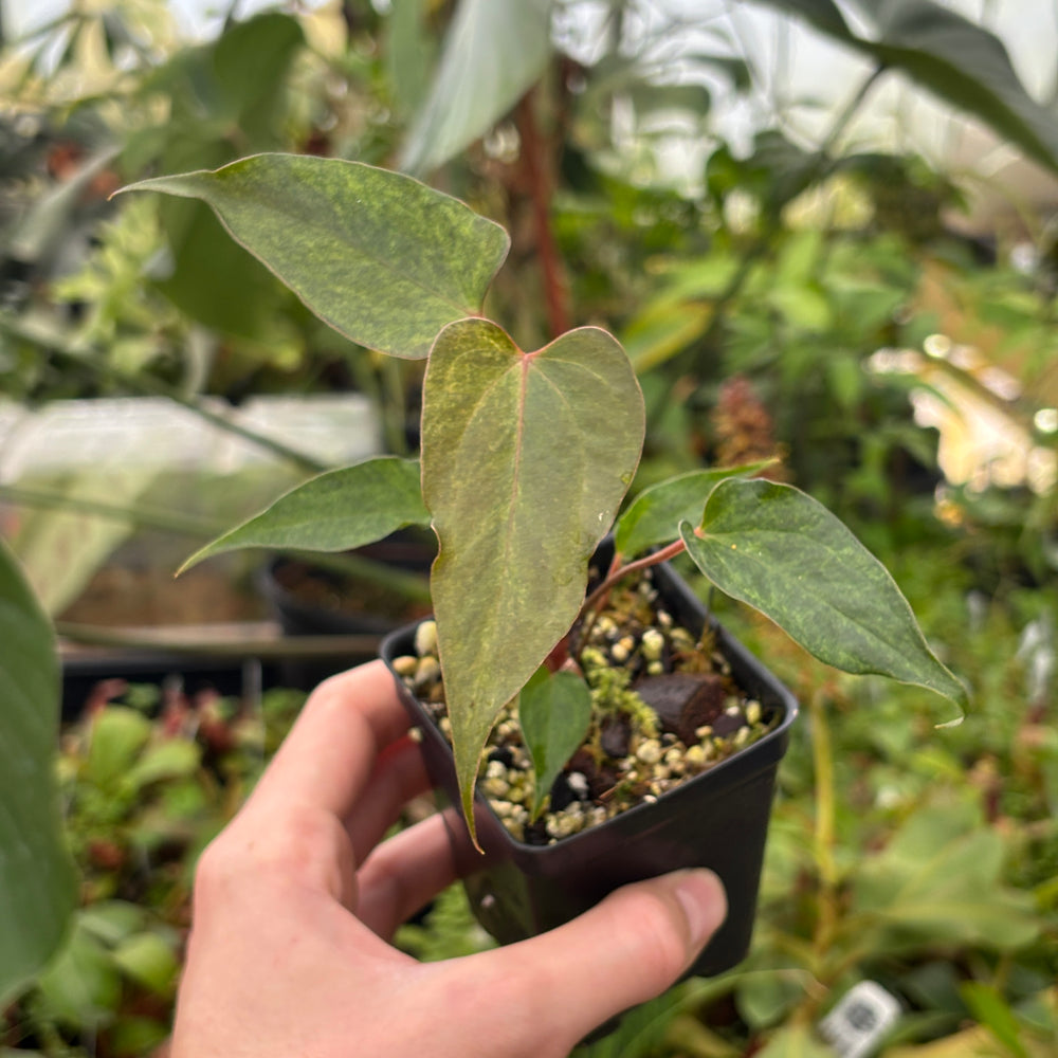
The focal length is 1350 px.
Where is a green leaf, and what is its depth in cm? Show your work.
Pixel: (515, 502)
Endpoints: (469, 815), (549, 345)
Apparent span = √((549 - 469)² + (815 - 345)²) = 477 px
True span ≈ 8.0 cm
Depth = focal length × true span / apparent span = 1350 × 8.0 / 477 = 22.6 cm
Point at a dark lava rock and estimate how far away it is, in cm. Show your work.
Pixel: (685, 700)
Endpoints: (636, 691), (723, 707)
Apparent span = √((723 - 636)² + (707 - 691)²) = 88 px
True span ≈ 1.9 cm
Depth = focal length × true span / apparent span = 1350 × 1.9 / 88 = 29.1 cm
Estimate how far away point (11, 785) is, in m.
0.300
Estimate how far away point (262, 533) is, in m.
0.254
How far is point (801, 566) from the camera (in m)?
0.243
